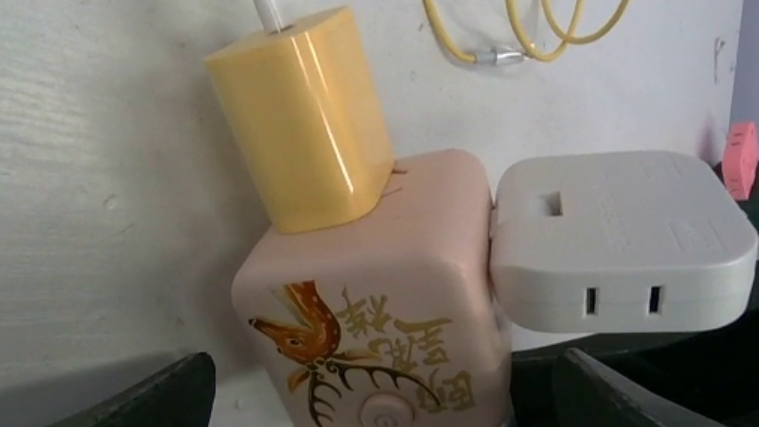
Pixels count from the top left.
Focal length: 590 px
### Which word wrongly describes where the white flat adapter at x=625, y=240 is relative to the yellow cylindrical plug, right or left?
left

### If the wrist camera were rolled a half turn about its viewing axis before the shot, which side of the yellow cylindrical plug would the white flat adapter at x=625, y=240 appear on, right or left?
left

